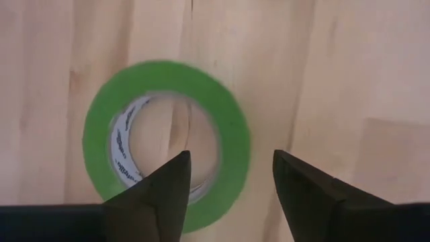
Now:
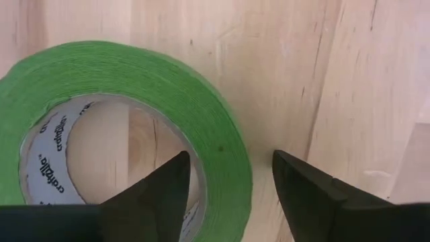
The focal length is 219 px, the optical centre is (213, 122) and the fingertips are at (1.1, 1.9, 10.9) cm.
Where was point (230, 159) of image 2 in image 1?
[237, 130]
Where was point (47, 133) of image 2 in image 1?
[124, 116]
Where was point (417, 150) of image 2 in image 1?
[370, 138]
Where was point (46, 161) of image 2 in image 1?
[119, 134]
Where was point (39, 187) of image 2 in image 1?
[115, 150]
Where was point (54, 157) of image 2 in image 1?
[123, 133]
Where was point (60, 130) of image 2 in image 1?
[129, 116]
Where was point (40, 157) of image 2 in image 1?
[118, 130]
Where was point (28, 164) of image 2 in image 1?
[112, 132]
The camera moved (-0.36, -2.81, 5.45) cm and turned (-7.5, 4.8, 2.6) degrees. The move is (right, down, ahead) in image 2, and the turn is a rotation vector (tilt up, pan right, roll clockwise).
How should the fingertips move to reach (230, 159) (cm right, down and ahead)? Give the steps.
Same point in image 1: (237, 130)
Lens distortion: small
Without the rotation = (237, 130) rotated by (7.5, -4.8, -2.6) degrees = (218, 101)
Disparity in y = 101 - 159 = -58 px
Pixels from centre = 101 - 122 = -21 px
Depth = (focal length · move down - pixels from centre · move ahead) / disparity = (219 · (-2.81) - (-21) · 5.45) / (-58) = (-615.39 - (-114.45)) / (-58) = -500.94 / (-58) = 8.6 cm
Right of the camera = (x - centre x) · depth / focal length = (230 - 213) · 8.6 / 219 = 0.7 cm
Down from the camera = (y - centre y) · depth / focal length = (159 - 122) · 8.6 / 219 = 1.5 cm
From the fingertips = (right, down, depth) - fingertips = (0.7, 1.5, 8.6) - (1.1, 1.9, 10.9) = (-0.4, -0.4, -2.3) cm
Would the fingertips close on that exact spot? maybe
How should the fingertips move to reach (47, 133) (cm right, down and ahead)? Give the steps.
Same point in image 1: (124, 116)
Lens distortion: small
Without the rotation = (124, 116) rotated by (7.5, -4.8, -2.6) degrees = (100, 91)
Disparity in x = 100 - 47 = 53 px
Pixels from centre = 100 - 213 = -113 px
Depth = (focal length · move right - pixels from centre · move ahead) / disparity = (219 · (-0.36) - (-113) · 5.45) / 53 = (-78.84 - (-615.85)) / 53 = 537.01 / 53 = 10.1 cm
Right of the camera = (x - centre x) · depth / focal length = (47 - 213) · 10.1 / 219 = -7.7 cm
Down from the camera = (y - centre y) · depth / focal length = (133 - 122) · 10.1 / 219 = 0.5 cm
From the fingertips = (right, down, depth) - fingertips = (-7.7, 0.5, 10.1) - (1.1, 1.9, 10.9) = (-8.8, -1.4, -0.8) cm
Would the fingertips close on that exact spot? no
